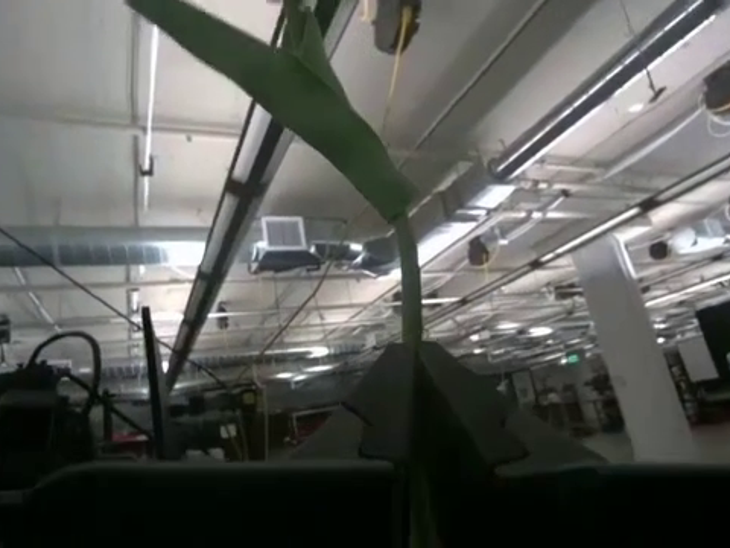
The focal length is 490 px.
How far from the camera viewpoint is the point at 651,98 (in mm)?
3273

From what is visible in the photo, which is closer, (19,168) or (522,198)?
(19,168)

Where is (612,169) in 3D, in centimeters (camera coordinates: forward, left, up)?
(397.8, -200.6, 84.5)

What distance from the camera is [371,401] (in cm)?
7.6

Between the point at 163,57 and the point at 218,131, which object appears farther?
the point at 218,131

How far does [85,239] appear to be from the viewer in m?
3.477

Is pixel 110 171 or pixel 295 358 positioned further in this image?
pixel 295 358

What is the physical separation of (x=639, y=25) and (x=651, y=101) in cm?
66.2

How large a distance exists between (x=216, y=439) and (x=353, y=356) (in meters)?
3.971

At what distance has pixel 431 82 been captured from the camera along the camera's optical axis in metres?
3.076

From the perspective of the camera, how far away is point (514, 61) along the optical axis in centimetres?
301.3

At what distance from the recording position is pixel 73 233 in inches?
136.02

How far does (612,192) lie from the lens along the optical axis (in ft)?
14.307

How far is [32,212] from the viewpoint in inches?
135.40

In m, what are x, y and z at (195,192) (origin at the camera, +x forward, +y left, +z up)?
(3.631, 1.251, 0.600)

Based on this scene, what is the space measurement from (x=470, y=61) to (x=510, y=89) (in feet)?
1.383

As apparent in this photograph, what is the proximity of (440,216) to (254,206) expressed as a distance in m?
2.210

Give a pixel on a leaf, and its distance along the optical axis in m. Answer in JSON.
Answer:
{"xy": [295, 82], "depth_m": 0.115}
